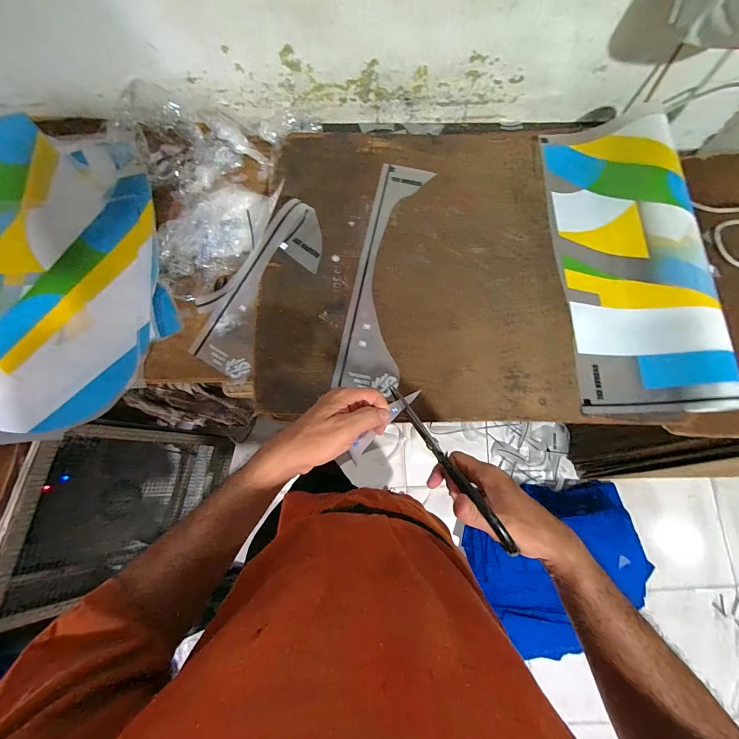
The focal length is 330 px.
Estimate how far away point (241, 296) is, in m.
0.586
